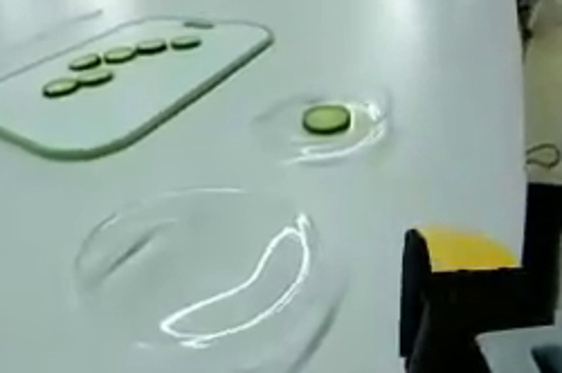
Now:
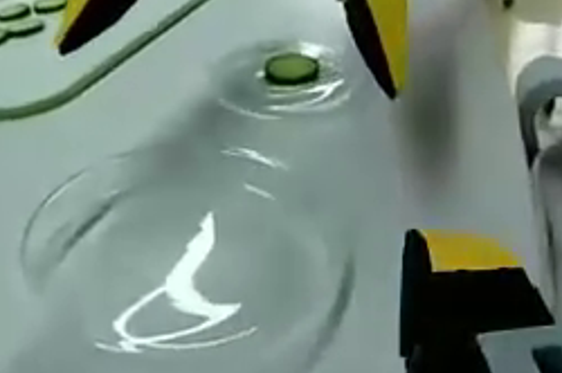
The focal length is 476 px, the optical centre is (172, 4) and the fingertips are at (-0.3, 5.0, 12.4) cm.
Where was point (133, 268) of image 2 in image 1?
[175, 288]
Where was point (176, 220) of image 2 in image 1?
[216, 250]
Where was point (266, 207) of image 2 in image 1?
[293, 242]
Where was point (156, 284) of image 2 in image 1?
[191, 302]
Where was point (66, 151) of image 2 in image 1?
[126, 188]
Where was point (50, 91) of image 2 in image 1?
[116, 135]
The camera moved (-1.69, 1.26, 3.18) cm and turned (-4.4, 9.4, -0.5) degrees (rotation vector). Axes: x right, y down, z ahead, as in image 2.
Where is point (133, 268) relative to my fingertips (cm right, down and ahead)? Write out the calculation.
In image 1: (175, 288)
Lens distortion: too large to triangulate
Depth by eye ~ 15.2 cm
Right of the camera ~ -1.4 cm
Down from the camera ~ 9.5 cm
From the fingertips = (right, down, depth) - fingertips = (-1.4, 9.5, 15.2) - (-0.3, 5.0, 12.4) = (-1.1, 4.5, 2.8) cm
Between the fingers? no
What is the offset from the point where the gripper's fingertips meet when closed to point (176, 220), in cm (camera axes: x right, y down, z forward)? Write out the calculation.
In image 1: (216, 250)
Lens distortion: large, but it has little effect on this depth
Corrected for the turn = (216, 250) rotated by (4.4, -9.4, 0.5) degrees = (136, 205)
Shift in x = 136 - 176 = -40 px
Pixels from centre = 136 - 172 = -36 px
Depth = (focal length * move right - pixels from centre * move ahead) / shift = (476 * (-1.69) - (-36) * 3.18) / (-40) = (-804.44 - (-114.48)) / (-40) = -689.96 / (-40) = 17.2 cm
Right of the camera ~ 0.2 cm
Down from the camera ~ 8.4 cm
From the fingertips = (right, down, depth) - fingertips = (0.2, 8.4, 17.2) - (-0.3, 5.0, 12.4) = (0.5, 3.4, 4.8) cm
Between the fingers? no
